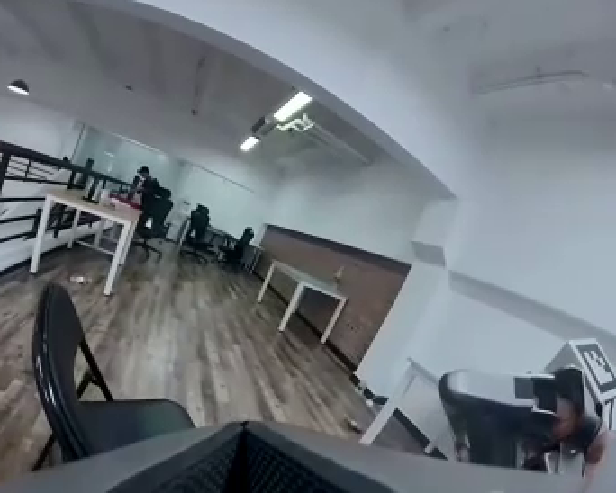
Of the two, the spot at (13, 366) and the spot at (370, 259), which is closest to the camera?
spot at (13, 366)
is the spot at (424, 175) more distant from the lens than the spot at (193, 362)
Yes or no?
yes
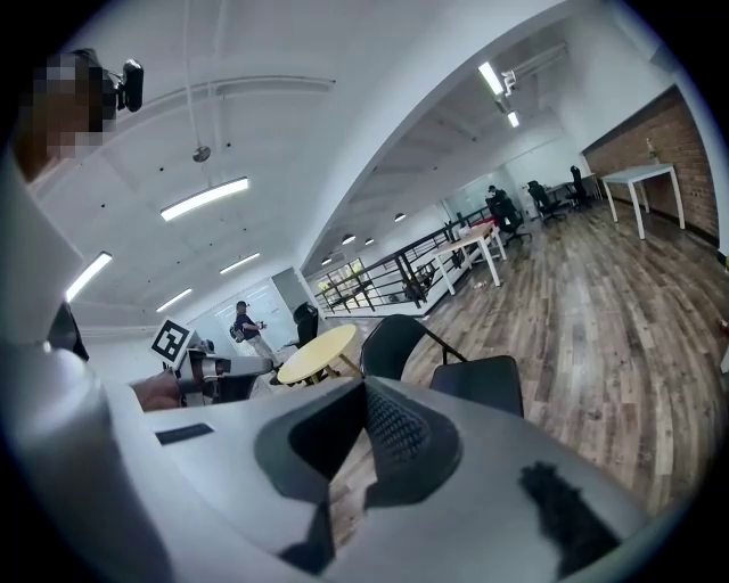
Of the two, the spot at (333, 172) and the spot at (439, 360), which is closest to the camera?
spot at (439, 360)
is the spot at (312, 145) more distant from the lens than the spot at (464, 158)
Yes or no?
no
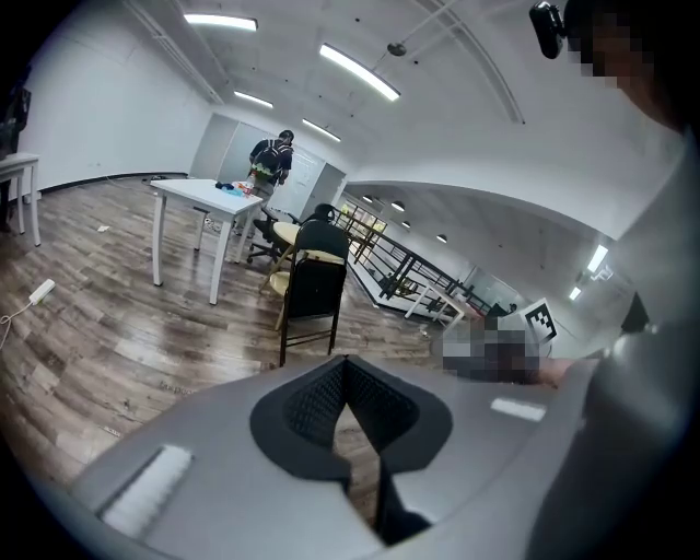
Of the two, the spot at (404, 352) and the spot at (298, 212), which is closest to the camera?
spot at (404, 352)
is the spot at (405, 321) more distant from the lens than the spot at (267, 286)
Yes or no?
yes
